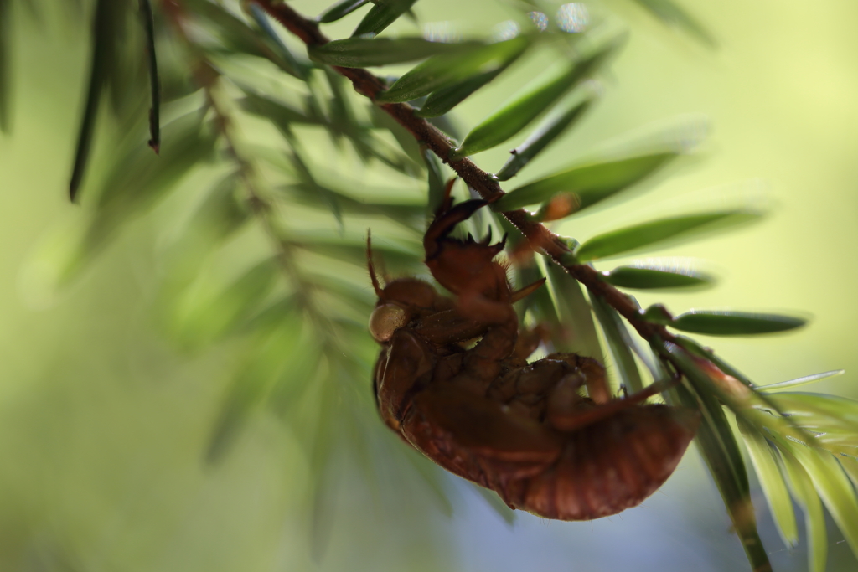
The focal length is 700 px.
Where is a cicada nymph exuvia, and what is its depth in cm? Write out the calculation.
Position in the image: (509, 390)
Opposite edges: (367, 254), (640, 501)
Apparent size = √((640 − 367)² + (501 − 254)²) = 368 px
Real size ≈ 2.6 cm
Depth = focal length × real size / apparent size = 700 × 2.6 / 368 = 4.9 cm
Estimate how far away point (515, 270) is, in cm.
5.2
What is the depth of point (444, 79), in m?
0.04
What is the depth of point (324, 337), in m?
0.07
